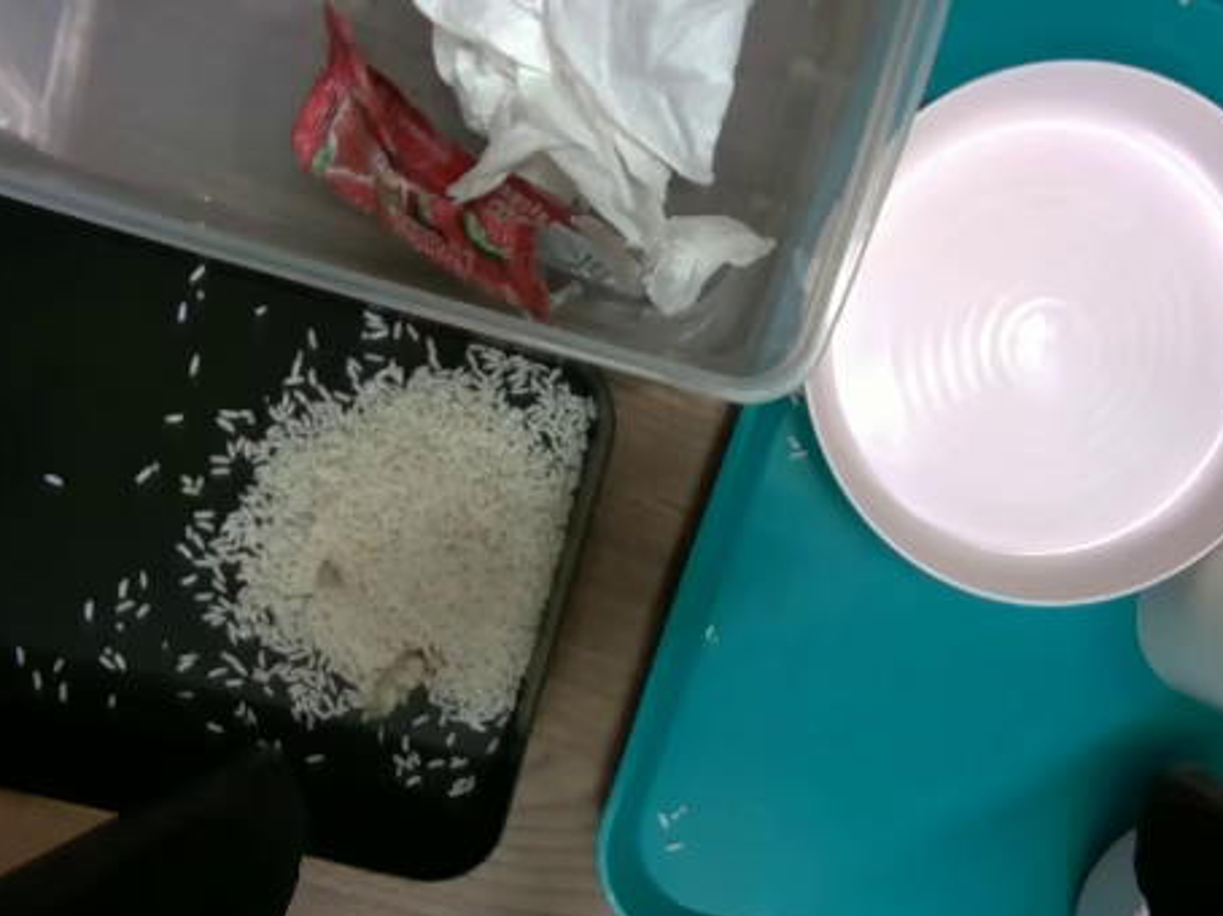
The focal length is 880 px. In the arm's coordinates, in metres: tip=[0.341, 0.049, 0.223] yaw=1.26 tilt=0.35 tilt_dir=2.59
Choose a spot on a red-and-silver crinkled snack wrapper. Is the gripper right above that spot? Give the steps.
Red-and-silver crinkled snack wrapper: pixel (373, 146)
Spot straight below the gripper: (669, 508)
Gap right in the image: about -0.086 m
Gap up in the image: about 0.112 m
Image right, in the arm's axes = (cos(yaw), sin(yaw)) = (cos(1.26), sin(1.26)) = (0.306, 0.952)
Image up, in the arm's axes = (-sin(yaw), cos(yaw)) = (-0.952, 0.306)
Move = gap right * image right + gap up * image up = -0.086 * (0.306, 0.952) + 0.112 * (-0.952, 0.306) = (-0.133, -0.048) m
New position = tip + move = (0.341, 0.049) + (-0.133, -0.048) = (0.208, 0.001) m
Distance to move = sqrt((-0.133)^2 + (-0.048)^2) = 0.141 m
Lined up (within 0.02 m)? 0.141 >= 0.02, so no
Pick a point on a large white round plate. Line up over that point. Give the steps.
Large white round plate: pixel (1060, 389)
Spot straight below the gripper: (669, 508)
Gap right in the image: about 0.143 m
Gap up in the image: about 0.046 m
Image right, in the arm's axes = (cos(yaw), sin(yaw)) = (cos(1.26), sin(1.26)) = (0.306, 0.952)
Image up, in the arm's axes = (-sin(yaw), cos(yaw)) = (-0.952, 0.306)
Move = gap right * image right + gap up * image up = 0.143 * (0.306, 0.952) + 0.046 * (-0.952, 0.306) = (0.000, 0.150) m
New position = tip + move = (0.341, 0.049) + (0.000, 0.150) = (0.341, 0.199) m
Distance to move = sqrt(0.000^2 + 0.150^2) = 0.150 m
Already lined up (within 0.02 m)? 0.150 >= 0.02, so no
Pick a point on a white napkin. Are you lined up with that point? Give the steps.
White napkin: pixel (588, 79)
Spot straight below the gripper: (669, 508)
Gap right in the image: about -0.025 m
Gap up in the image: about 0.132 m
Image right, in the arm's axes = (cos(yaw), sin(yaw)) = (cos(1.26), sin(1.26)) = (0.306, 0.952)
Image up, in the arm's axes = (-sin(yaw), cos(yaw)) = (-0.952, 0.306)
Move = gap right * image right + gap up * image up = -0.025 * (0.306, 0.952) + 0.132 * (-0.952, 0.306) = (-0.133, 0.017) m
New position = tip + move = (0.341, 0.049) + (-0.133, 0.017) = (0.208, 0.066) m
Distance to move = sqrt((-0.133)^2 + 0.017^2) = 0.134 m
Lined up (within 0.02 m)? 0.134 >= 0.02, so no
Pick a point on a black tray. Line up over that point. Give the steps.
Black tray: pixel (25, 300)
Spot straight below the gripper: (669, 508)
Gap right in the image: about -0.218 m
Gap up in the image: about 0.072 m
Image right, in the arm's axes = (cos(yaw), sin(yaw)) = (cos(1.26), sin(1.26)) = (0.306, 0.952)
Image up, in the arm's axes = (-sin(yaw), cos(yaw)) = (-0.952, 0.306)
Move = gap right * image right + gap up * image up = -0.218 * (0.306, 0.952) + 0.072 * (-0.952, 0.306) = (-0.135, -0.186) m
New position = tip + move = (0.341, 0.049) + (-0.135, -0.186) = (0.206, -0.137) m
Distance to move = sqrt((-0.135)^2 + (-0.186)^2) = 0.230 m
Already lined up (within 0.02 m)? 0.230 >= 0.02, so no
